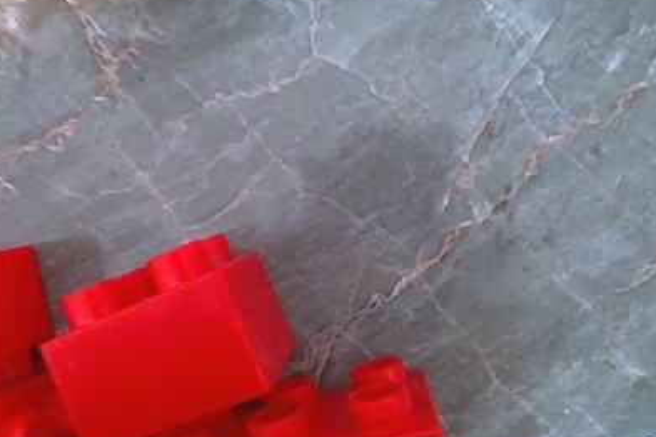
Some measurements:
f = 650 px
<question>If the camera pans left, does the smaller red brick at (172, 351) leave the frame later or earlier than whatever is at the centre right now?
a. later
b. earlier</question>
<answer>a</answer>
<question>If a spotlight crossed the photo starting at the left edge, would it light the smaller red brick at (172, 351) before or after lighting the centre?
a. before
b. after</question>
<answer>a</answer>
